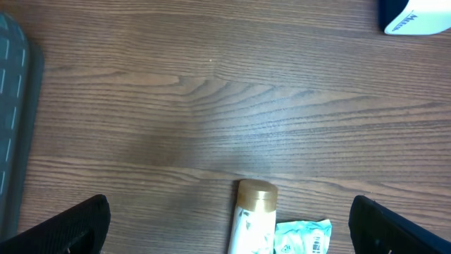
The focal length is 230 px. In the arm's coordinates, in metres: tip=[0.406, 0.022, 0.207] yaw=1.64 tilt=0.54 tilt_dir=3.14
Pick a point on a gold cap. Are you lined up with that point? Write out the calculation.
Gold cap: pixel (257, 192)
Where the gripper would land: (218, 166)
Error right in the picture ~ 0.044 m
Error up in the picture ~ -0.027 m
Picture right, in the arm's axes = (cos(yaw), sin(yaw)) = (cos(1.64), sin(1.64)) = (-0.069, 0.998)
Picture up, in the arm's axes = (-sin(yaw), cos(yaw)) = (-0.998, -0.069)
Move = error right * picture right + error up * picture up = 0.044 * (-0.069, 0.998) + (-0.027) * (-0.998, -0.069) = (0.024, 0.046) m
Goal = tip + move = (0.406, 0.022) + (0.024, 0.046) = (0.430, 0.068) m
Distance to move = sqrt(0.024**2 + 0.046**2) = 0.052 m
Lined up (within 0.02 m)? 0.052 >= 0.02, so no
